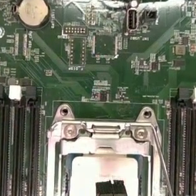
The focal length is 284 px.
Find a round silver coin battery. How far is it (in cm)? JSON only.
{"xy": [31, 12], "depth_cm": 18.6}
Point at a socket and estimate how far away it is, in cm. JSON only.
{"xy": [103, 153], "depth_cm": 18.4}
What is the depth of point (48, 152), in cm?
18.7
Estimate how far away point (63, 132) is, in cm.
18.5
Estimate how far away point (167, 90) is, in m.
0.19
